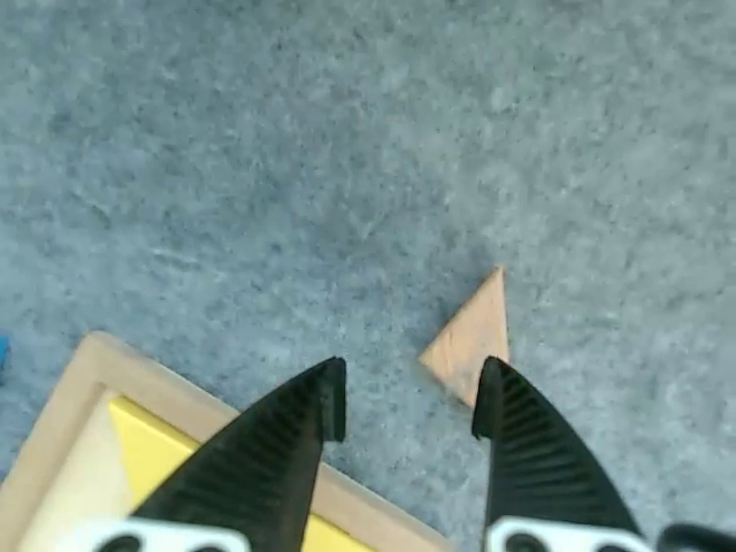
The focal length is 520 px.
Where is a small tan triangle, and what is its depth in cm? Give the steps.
Location: (472, 336)
Opposite edges: (457, 313), (509, 357)
Size in the image = sqrt((509 - 457)^2 + (357 - 313)^2) = 68 px
Actual size: about 2.0 cm
Depth = focal length * actual size / size in the image = 520 * 2.0 / 68 = 15.3 cm
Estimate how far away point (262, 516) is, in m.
0.081
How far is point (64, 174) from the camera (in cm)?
15.4
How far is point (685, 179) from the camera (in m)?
0.145
